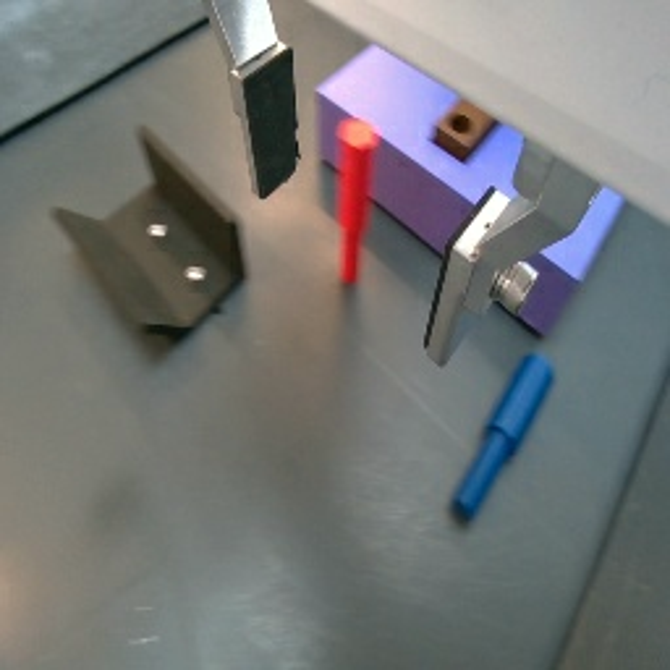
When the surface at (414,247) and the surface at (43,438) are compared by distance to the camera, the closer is the surface at (43,438).
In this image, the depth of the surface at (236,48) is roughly 14.0cm.
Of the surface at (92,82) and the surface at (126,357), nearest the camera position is the surface at (126,357).
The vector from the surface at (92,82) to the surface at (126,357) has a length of 27.0cm.
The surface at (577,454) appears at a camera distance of 26.7cm.
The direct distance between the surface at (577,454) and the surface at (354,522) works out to 15.2cm.
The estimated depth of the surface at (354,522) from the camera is 24.6cm.
